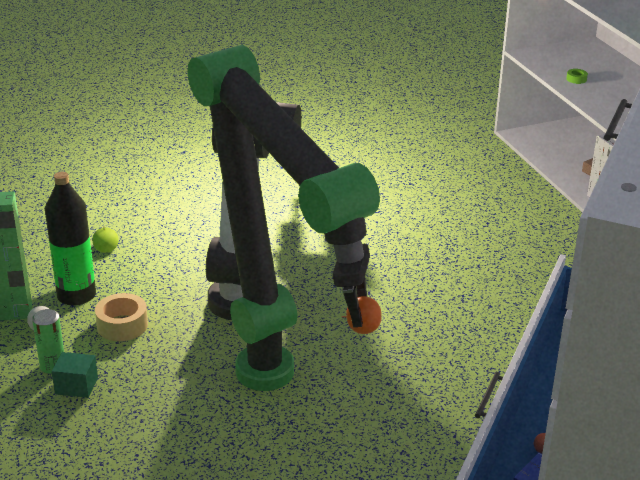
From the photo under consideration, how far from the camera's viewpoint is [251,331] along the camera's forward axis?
7.338 feet

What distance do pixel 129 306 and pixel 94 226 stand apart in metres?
0.395

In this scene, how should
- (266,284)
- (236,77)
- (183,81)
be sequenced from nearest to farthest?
(236,77) → (266,284) → (183,81)

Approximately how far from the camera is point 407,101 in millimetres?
3441

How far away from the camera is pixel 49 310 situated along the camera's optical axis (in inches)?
91.14

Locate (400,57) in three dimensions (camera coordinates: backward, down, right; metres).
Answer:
(-3.712, -0.595, 0.262)

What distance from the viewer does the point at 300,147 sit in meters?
1.915

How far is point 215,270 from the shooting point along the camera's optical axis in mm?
2467

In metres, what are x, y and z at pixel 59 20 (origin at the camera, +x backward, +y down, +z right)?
(-3.943, -0.760, -0.902)

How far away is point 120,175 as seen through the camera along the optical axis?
119.96 inches

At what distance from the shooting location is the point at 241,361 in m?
2.341

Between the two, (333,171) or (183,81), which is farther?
(183,81)

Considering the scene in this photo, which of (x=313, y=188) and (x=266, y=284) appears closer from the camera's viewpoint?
(x=313, y=188)

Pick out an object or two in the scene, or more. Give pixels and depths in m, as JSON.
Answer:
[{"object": "can", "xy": [47, 338], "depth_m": 2.299}]

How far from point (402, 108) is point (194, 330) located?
47.58 inches

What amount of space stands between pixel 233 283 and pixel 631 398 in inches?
45.58

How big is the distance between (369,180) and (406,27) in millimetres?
2169

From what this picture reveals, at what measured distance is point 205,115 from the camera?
3348 mm
